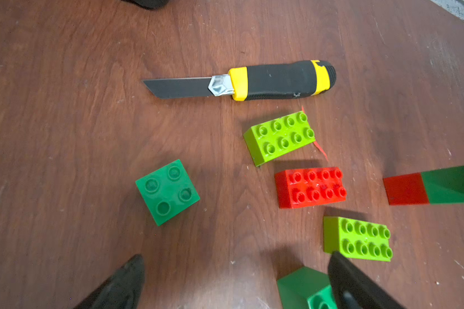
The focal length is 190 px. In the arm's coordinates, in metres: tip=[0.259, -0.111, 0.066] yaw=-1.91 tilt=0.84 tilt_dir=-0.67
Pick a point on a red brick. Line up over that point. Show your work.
Red brick: pixel (311, 186)
Going straight down, the gripper lands at: (214, 244)
Gap right in the image ≈ 0.083 m
Gap up in the image ≈ 0.042 m
Image right, in the arm's axes = (cos(yaw), sin(yaw)) = (cos(-1.91), sin(-1.91)) = (-0.333, -0.943)
Image up, in the arm's axes = (-sin(yaw), cos(yaw)) = (0.943, -0.333)
Move = gap right × image right + gap up × image up = 0.083 × (-0.333, -0.943) + 0.042 × (0.943, -0.333) = (0.012, -0.092) m
Target = tip + move = (0.259, -0.111) + (0.012, -0.092) = (0.271, -0.203) m
Length of the move = √(0.012² + (-0.092)²) = 0.093 m
Lined up before the move (within 0.02 m)? 0.093 ≥ 0.02, so no
